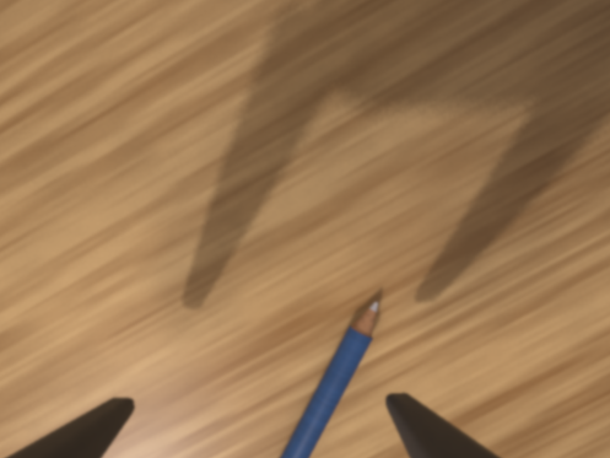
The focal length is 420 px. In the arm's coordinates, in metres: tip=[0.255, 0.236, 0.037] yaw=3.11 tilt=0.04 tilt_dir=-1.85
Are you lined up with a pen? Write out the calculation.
Pen: pixel (298, 450)
Spot straight below the gripper: (264, 371)
Error right in the image ≈ 0.013 m
Error up in the image ≈ -0.028 m
Image right, in the arm's axes = (cos(yaw), sin(yaw)) = (cos(3.11), sin(3.11)) = (-1.000, 0.032)
Image up, in the arm's axes = (-sin(yaw), cos(yaw)) = (-0.032, -1.000)
Move = error right · image right + error up · image up = 0.013 · (-1.000, 0.032) + (-0.028) · (-0.032, -1.000) = (-0.012, 0.028) m
New position = tip + move = (0.255, 0.236) + (-0.012, 0.028) = (0.243, 0.264) m
Length of the move = √((-0.012)² + 0.028²) = 0.030 m
Lined up (within 0.02 m)? 0.030 ≥ 0.02, so no
